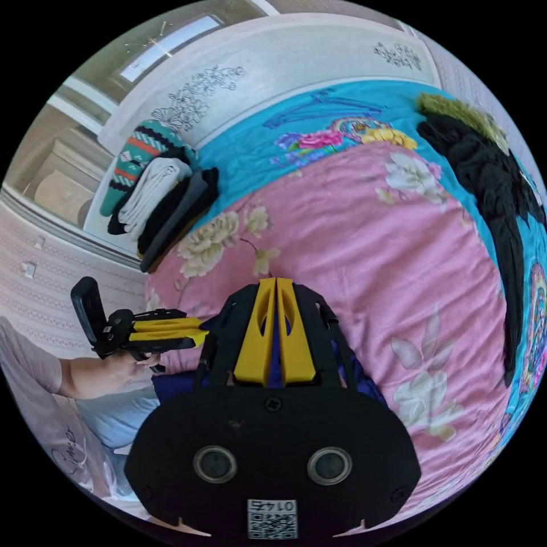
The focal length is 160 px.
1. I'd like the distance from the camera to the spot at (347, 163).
23.3 cm
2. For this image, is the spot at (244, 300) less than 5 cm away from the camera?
no
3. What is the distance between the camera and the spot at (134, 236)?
37.3 cm
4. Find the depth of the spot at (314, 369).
6.0 cm
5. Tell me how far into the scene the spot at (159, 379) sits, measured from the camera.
27.9 cm
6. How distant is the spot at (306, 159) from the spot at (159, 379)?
60.3 cm
